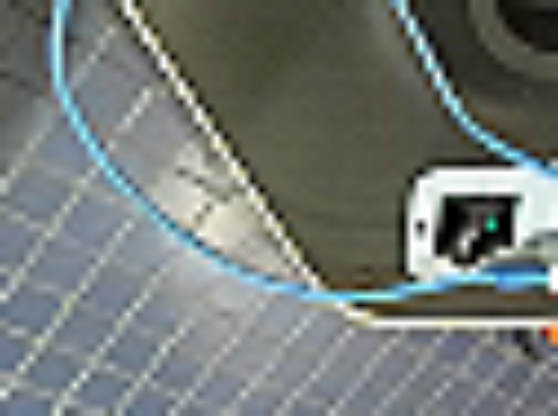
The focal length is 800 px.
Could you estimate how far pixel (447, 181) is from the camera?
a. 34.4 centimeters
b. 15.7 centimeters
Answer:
a
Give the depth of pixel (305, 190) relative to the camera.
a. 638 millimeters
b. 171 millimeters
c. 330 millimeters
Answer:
c
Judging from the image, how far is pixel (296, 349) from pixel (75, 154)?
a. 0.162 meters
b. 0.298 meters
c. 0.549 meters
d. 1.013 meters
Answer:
b
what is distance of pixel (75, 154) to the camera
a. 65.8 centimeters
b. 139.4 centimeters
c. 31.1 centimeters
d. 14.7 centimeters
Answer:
a
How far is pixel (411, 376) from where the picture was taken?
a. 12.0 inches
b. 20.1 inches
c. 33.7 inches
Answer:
c
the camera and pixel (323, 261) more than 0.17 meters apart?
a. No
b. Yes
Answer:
b
